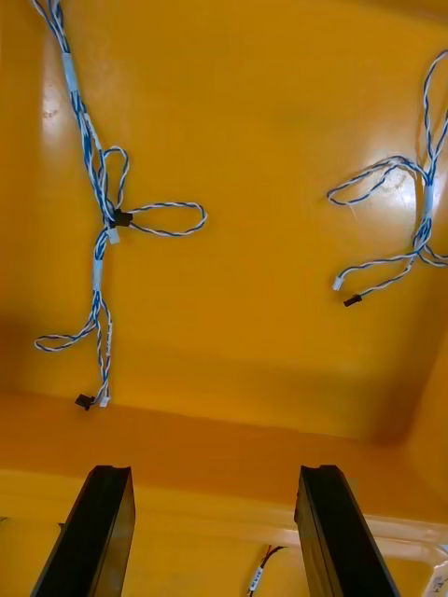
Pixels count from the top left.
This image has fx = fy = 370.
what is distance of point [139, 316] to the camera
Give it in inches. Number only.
9.3
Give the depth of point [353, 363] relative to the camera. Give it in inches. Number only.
10.1
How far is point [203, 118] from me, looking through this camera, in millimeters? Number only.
208
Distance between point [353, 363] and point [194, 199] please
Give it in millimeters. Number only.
155
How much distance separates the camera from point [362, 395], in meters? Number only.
0.264
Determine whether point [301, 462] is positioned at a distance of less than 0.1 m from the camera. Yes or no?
no
